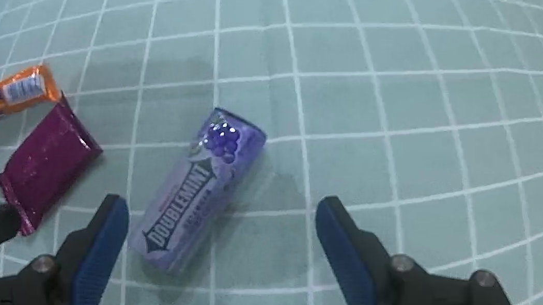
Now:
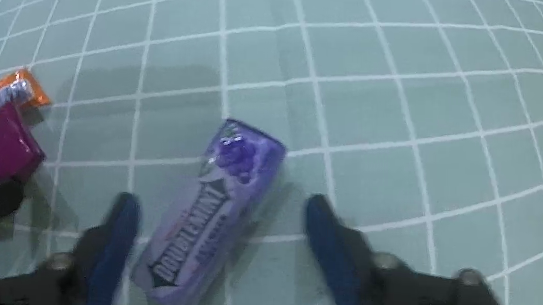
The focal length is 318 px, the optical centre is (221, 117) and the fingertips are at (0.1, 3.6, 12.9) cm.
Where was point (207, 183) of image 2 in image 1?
[196, 163]
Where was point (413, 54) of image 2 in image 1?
[391, 53]
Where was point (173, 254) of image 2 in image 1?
[165, 222]
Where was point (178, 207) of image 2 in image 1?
[170, 183]
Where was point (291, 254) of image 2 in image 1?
[270, 229]
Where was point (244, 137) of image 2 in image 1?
[230, 123]
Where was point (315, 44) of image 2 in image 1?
[300, 43]
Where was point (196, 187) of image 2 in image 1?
[186, 166]
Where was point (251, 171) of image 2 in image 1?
[234, 152]
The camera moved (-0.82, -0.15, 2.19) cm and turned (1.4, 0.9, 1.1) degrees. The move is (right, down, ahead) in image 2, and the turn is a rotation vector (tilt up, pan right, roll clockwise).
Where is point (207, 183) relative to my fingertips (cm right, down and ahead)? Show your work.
In image 1: (196, 163)
Lens distortion: small
Corrected for the turn = (196, 163) rotated by (-1.4, -0.9, -1.1) degrees = (192, 172)
Disparity in x = 192 - 207 = -15 px
Pixels from centre = 192 - 221 = -29 px
Depth = (focal length * move right - pixels from centre * move ahead) / disparity = (318 * (-0.82) - (-29) * 2.19) / (-15) = (-260.76 - (-63.51)) / (-15) = -197.25 / (-15) = 13.2 cm
Right of the camera = (x - centre x) * depth / focal length = (207 - 221) * 13.2 / 318 = -0.6 cm
Down from the camera = (y - centre y) * depth / focal length = (183 - 117) * 13.2 / 318 = 2.7 cm
Offset = (right, down, depth) - fingertips = (-0.6, 2.7, 13.2) - (0.1, 3.6, 12.9) = (-0.7, -0.9, 0.3) cm
Would the fingertips close on that exact spot? yes
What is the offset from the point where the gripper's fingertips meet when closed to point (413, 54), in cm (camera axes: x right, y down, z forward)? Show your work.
In image 1: (391, 53)
Lens distortion: too large to triangulate
Depth ~ 16.2 cm
Right of the camera ~ 11.4 cm
Down from the camera ~ -3.8 cm
Offset = (right, down, depth) - fingertips = (11.4, -3.8, 16.2) - (0.1, 3.6, 12.9) = (11.3, -7.4, 3.3) cm
Would the fingertips close on that exact spot? no
